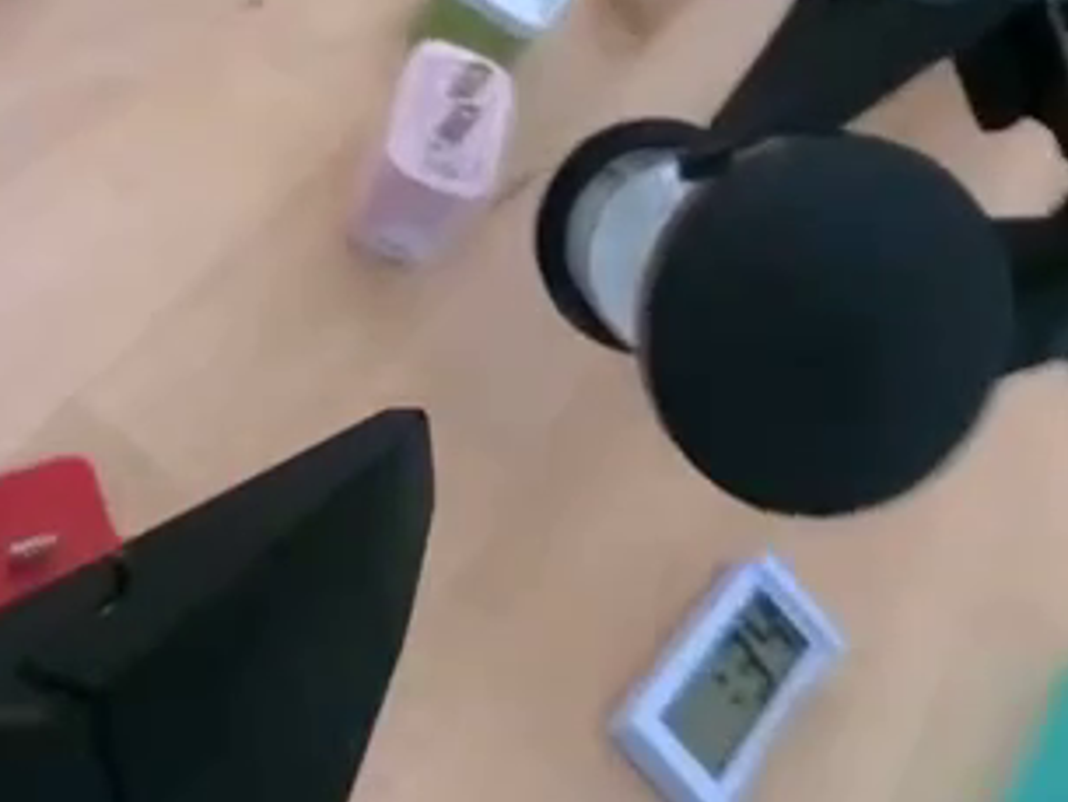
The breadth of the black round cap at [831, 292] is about 1.8in.
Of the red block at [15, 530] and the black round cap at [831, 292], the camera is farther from the red block.
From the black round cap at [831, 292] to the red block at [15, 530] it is 5.9in.
